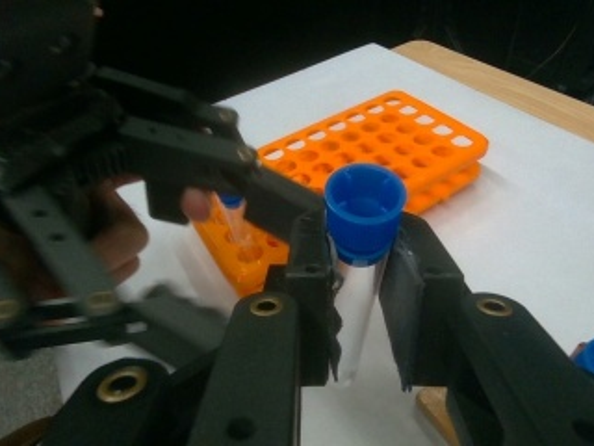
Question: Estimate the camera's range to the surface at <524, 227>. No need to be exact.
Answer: 32 centimeters

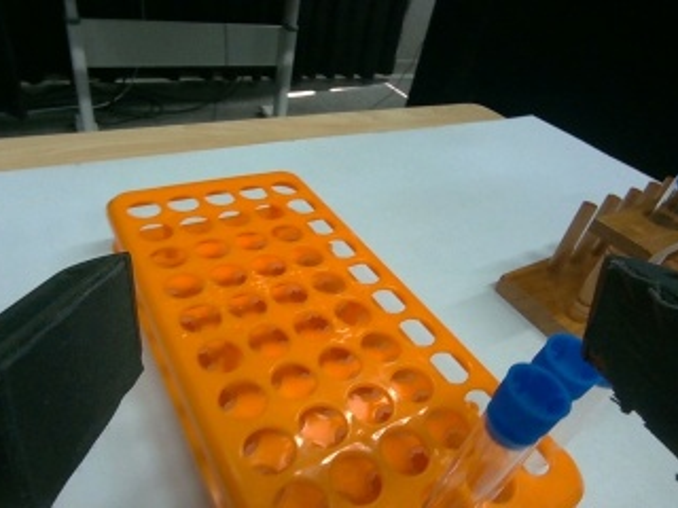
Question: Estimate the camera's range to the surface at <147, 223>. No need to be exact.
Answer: 24 centimeters

